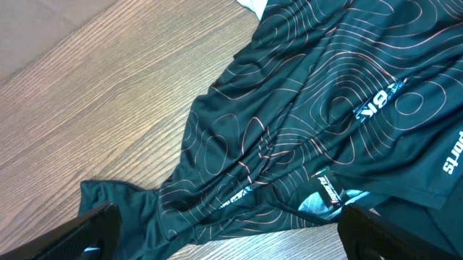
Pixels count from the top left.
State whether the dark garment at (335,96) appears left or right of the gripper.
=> Right.
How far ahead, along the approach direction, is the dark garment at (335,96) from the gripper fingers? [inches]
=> 8.6 inches.
